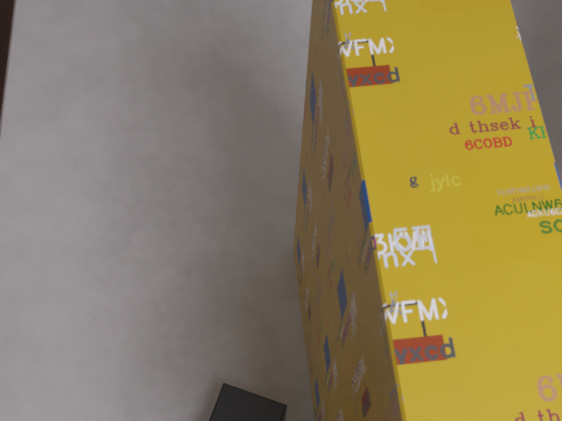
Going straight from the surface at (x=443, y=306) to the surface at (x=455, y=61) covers 7.4 cm.
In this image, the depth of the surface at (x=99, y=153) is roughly 54.1 cm.
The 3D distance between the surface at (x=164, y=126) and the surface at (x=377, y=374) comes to 34.9 cm.
